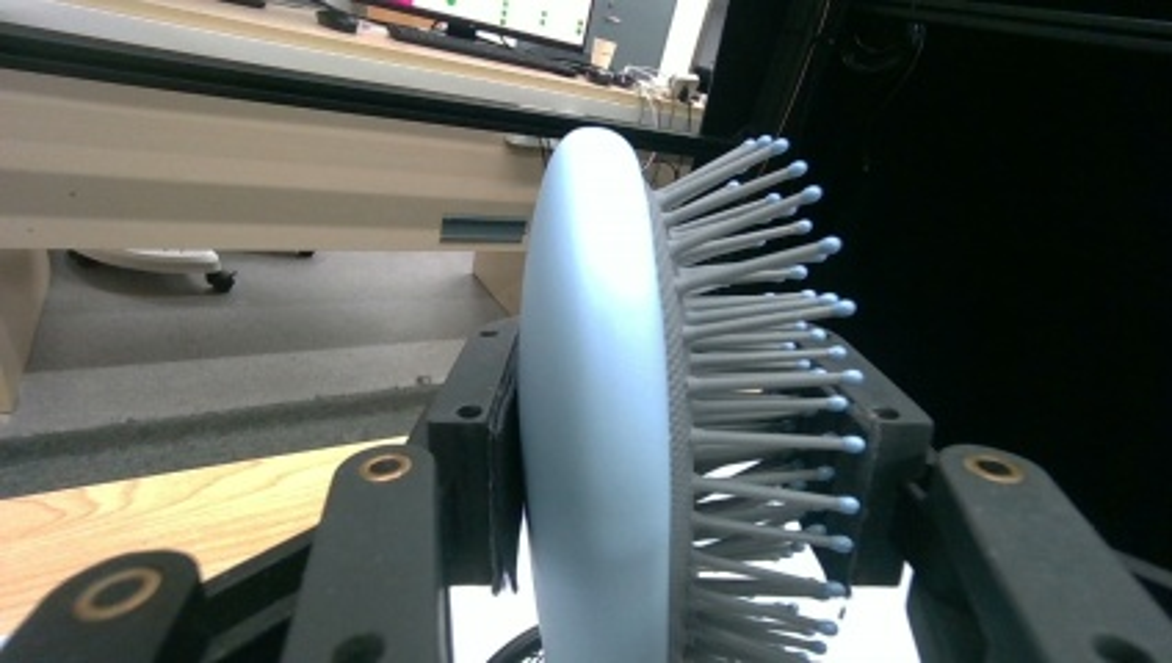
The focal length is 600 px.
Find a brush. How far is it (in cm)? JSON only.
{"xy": [678, 388], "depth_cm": 7.5}
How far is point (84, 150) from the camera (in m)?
0.976
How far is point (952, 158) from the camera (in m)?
1.153
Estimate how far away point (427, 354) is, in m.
1.574
